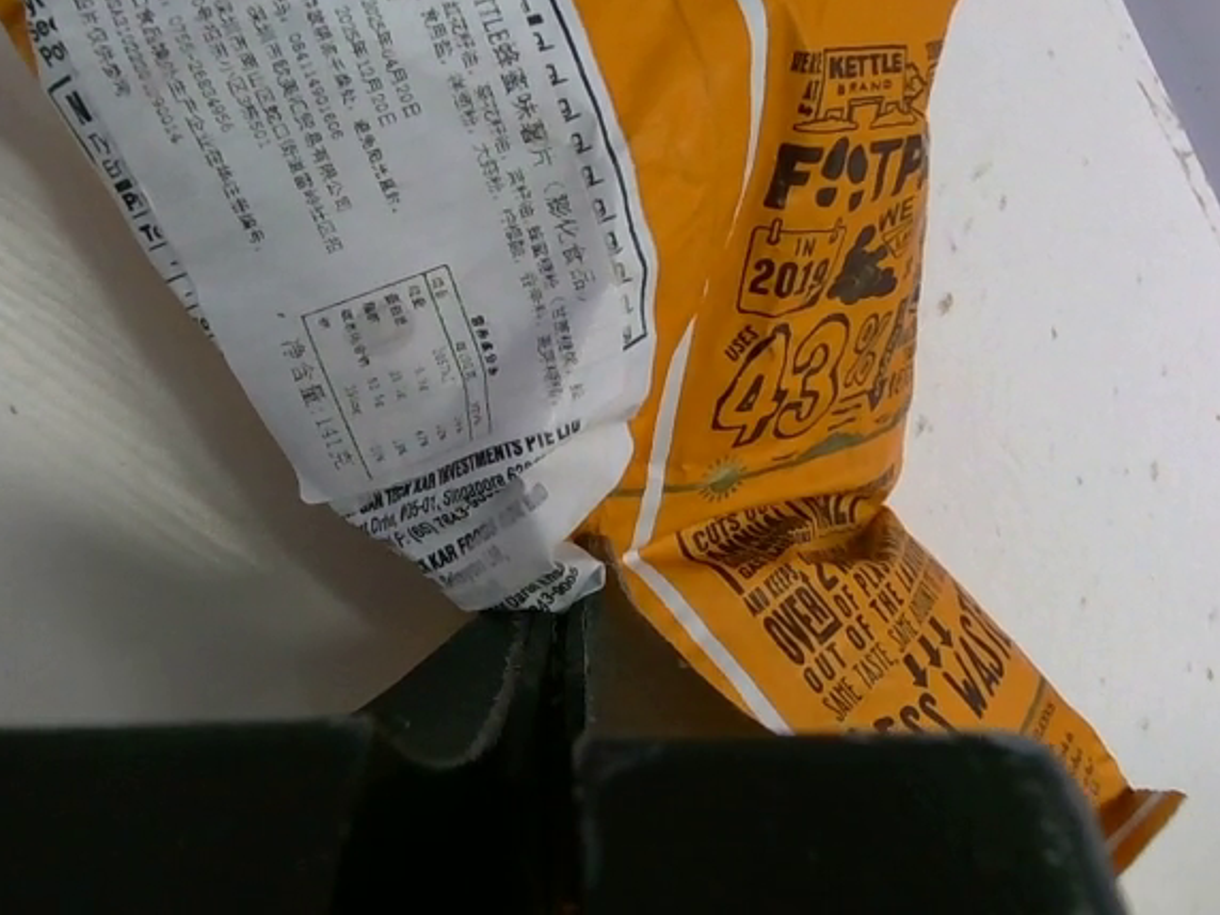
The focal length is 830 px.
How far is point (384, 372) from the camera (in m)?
0.09
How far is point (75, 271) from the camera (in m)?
0.12
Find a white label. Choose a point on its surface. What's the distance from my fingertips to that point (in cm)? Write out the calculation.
Where the fingertips would meet: at (573, 547), depth ~ 14.8 cm
White label: at (342, 92), depth ~ 8.3 cm
Ahead = object depth - fingertip depth = 8.3 - 14.8 = -6.5 cm
Right of the fingertips ~ -2.0 cm
Down from the fingertips ~ -5.6 cm
Total distance = sqrt(ahead**2 + right**2 + down**2) = sqrt((-6.5)**2 + (-2.0)**2 + (-5.6)**2) = 8.8 cm
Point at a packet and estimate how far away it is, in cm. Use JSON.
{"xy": [532, 188], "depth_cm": 9.1}
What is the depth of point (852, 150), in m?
0.12
